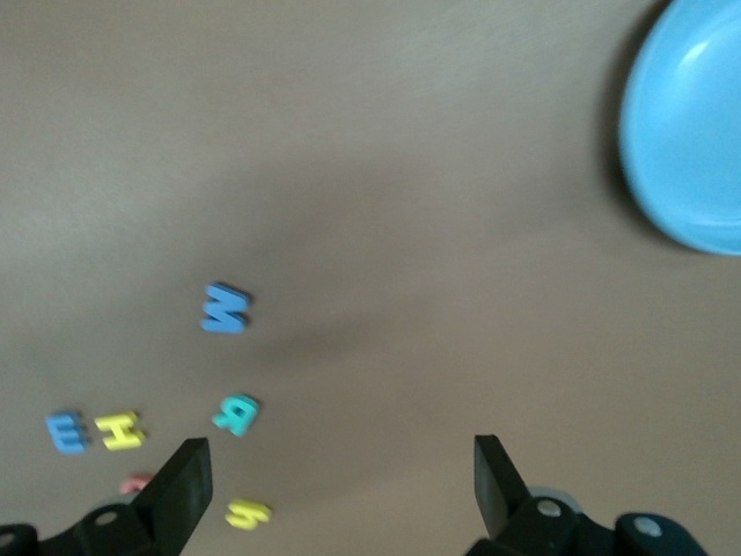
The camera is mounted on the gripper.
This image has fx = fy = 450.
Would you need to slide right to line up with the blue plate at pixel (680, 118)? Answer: yes
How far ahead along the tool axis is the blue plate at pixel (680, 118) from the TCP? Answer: about 153 millimeters
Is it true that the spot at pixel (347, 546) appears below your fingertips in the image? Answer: yes
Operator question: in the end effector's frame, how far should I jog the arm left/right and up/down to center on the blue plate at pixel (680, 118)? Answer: right 220 millimeters and up 152 millimeters
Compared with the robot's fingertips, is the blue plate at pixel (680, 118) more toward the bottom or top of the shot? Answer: top
